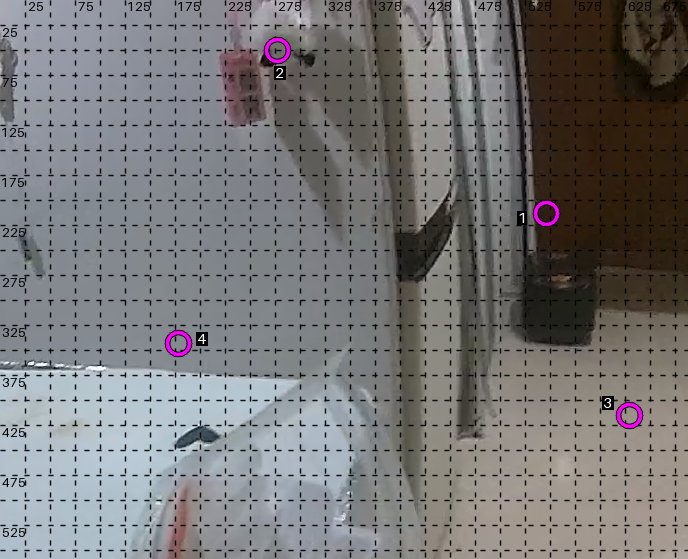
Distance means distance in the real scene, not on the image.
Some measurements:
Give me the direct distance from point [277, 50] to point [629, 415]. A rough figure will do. ~1.5 m
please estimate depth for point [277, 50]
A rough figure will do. Looks like 0.9 m.
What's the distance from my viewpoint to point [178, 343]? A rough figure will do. Estimated at 1.2 m.
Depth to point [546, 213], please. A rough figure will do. Roughly 3.0 m from the viewpoint.
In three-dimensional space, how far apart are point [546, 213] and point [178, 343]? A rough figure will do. About 2.2 m apart.
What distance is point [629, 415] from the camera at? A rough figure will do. About 1.9 m.
